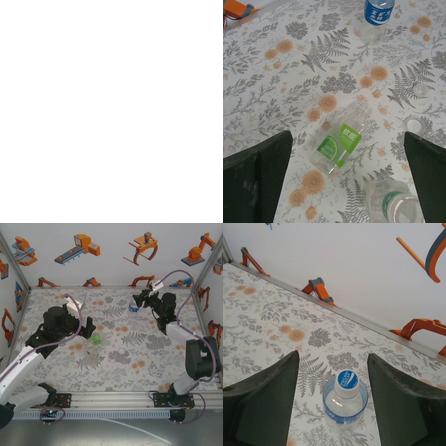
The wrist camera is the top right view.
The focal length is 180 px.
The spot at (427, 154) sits 0.106m from the camera.
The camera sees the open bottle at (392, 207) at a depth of 0.182m.
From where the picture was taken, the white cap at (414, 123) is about 0.401m away.
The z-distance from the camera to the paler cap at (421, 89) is 0.427m.
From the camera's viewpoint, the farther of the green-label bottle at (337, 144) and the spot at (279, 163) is the green-label bottle at (337, 144).
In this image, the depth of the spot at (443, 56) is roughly 0.454m.
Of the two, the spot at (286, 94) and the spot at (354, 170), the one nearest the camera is the spot at (354, 170).
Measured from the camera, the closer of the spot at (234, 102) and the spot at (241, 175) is the spot at (241, 175).
